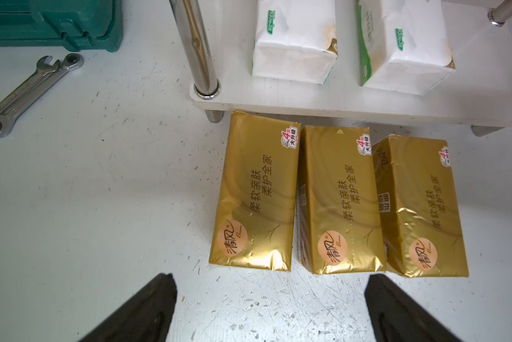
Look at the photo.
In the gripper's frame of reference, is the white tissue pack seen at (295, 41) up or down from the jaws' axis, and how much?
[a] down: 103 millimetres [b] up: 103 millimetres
b
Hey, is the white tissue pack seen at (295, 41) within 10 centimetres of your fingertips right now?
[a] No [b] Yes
a
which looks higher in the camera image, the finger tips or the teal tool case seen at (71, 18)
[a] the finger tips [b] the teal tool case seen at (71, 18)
b
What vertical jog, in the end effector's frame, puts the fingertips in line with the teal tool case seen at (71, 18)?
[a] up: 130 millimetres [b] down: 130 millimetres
a
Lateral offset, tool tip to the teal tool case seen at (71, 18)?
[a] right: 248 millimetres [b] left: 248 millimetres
b
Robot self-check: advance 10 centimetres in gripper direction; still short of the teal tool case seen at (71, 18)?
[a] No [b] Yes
b
